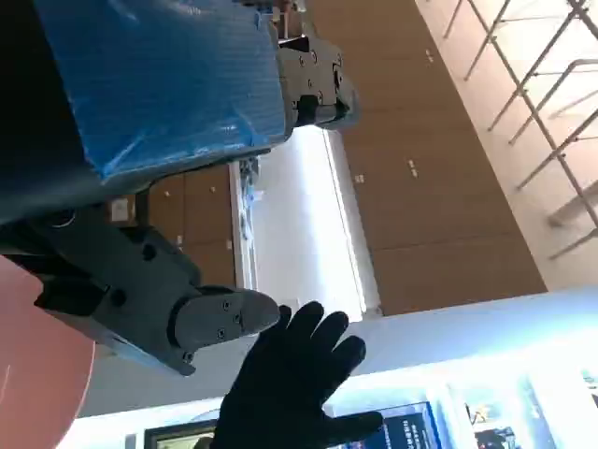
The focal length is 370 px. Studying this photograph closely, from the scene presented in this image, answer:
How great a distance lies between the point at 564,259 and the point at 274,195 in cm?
191.6

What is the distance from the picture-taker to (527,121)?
2699 mm

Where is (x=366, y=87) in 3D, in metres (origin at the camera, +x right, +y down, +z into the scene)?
(0.446, -0.899, 2.359)

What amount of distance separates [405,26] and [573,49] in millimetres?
1306

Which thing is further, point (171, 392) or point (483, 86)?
point (483, 86)

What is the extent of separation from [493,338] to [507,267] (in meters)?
0.855

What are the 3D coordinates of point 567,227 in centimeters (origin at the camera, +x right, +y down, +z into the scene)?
(180.6, 0.6, 242.7)

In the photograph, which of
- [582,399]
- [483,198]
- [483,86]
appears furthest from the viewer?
[483,86]

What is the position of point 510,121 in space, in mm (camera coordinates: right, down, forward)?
(1630, -809, 2780)

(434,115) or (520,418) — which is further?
(434,115)

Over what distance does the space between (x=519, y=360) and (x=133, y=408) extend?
1.218m

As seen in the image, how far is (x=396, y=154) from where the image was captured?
2135 mm

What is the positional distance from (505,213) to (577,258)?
839 millimetres

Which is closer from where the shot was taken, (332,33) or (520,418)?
(520,418)

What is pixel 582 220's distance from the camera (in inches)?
95.81

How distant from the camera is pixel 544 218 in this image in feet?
8.087

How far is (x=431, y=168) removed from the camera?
82.13 inches

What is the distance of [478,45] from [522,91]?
609 millimetres

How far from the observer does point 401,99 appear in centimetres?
230.6

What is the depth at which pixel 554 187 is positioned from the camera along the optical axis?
100.06 inches

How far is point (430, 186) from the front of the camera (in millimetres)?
2038

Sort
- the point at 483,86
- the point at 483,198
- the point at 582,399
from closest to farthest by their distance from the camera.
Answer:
the point at 582,399 < the point at 483,198 < the point at 483,86

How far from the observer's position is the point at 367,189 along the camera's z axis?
2.046 metres
